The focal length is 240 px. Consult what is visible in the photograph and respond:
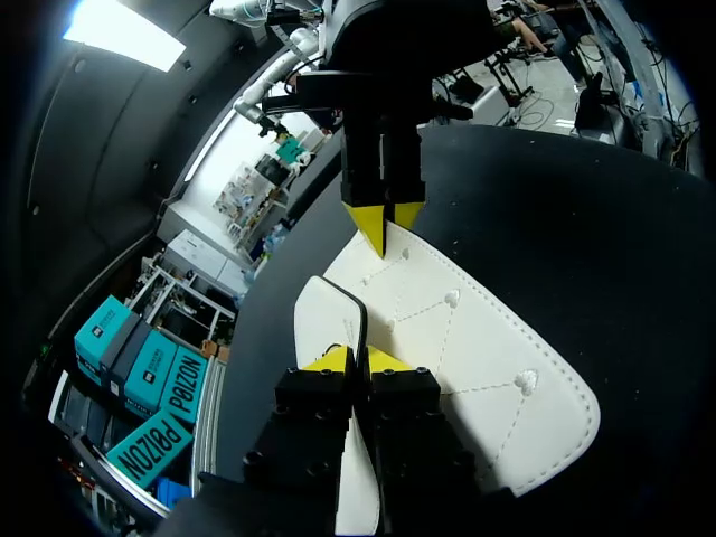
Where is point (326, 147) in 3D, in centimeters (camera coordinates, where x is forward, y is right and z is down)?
(167.6, -24.6, -93.3)

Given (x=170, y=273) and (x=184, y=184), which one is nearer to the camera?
(x=170, y=273)

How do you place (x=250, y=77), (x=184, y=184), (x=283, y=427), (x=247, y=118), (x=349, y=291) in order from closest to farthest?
(x=283, y=427) → (x=349, y=291) → (x=247, y=118) → (x=250, y=77) → (x=184, y=184)

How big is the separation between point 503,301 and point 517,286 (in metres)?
0.012

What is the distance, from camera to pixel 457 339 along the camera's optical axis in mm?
95

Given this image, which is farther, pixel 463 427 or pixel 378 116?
pixel 378 116

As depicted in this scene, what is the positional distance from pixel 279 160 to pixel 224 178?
1.335 metres

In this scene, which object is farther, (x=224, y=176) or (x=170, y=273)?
(x=224, y=176)

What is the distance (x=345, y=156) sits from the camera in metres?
0.130

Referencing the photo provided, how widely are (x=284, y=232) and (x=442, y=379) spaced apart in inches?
167.95

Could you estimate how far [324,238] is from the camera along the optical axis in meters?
0.418

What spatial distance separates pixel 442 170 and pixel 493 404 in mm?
250

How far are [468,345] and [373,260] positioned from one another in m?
0.095

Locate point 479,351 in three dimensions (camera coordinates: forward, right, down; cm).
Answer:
(7.8, 4.7, 3.3)

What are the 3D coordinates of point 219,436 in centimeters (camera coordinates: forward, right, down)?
(32.1, -27.5, 34.0)

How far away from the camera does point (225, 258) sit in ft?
14.111

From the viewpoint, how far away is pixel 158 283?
108.79 inches

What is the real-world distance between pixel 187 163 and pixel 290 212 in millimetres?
4615

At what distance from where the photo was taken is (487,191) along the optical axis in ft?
0.578

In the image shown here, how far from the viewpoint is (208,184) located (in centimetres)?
428.6

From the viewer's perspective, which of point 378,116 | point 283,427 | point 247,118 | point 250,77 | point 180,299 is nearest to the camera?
point 283,427

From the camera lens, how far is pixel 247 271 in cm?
431.2

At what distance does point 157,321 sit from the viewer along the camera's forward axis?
229.4 cm
